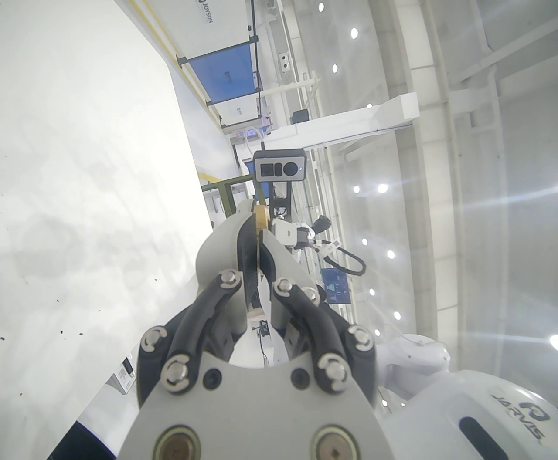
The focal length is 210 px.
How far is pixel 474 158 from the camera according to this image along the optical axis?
266.7 centimetres

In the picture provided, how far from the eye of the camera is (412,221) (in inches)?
149.24

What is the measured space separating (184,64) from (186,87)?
0.303 m

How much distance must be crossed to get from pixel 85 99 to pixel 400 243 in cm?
491.1

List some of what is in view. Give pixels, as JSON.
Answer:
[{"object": "key", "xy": [256, 310]}]

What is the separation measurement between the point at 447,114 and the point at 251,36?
3.064 m

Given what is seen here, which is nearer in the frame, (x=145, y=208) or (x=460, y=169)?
(x=145, y=208)

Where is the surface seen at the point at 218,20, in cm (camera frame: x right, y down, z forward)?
(-53.6, -252.4, 231.5)

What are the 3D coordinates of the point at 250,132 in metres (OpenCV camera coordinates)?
(-0.322, -2.499, 5.153)

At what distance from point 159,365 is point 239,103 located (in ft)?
16.334

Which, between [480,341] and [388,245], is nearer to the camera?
[480,341]

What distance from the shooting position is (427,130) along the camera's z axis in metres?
2.964

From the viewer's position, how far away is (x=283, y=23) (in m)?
3.863

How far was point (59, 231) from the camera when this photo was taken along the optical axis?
0.198 metres

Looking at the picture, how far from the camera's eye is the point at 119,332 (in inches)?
9.64

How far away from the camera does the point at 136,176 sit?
0.351 metres

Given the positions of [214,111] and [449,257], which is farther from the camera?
[214,111]

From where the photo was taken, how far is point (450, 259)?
343.3 cm
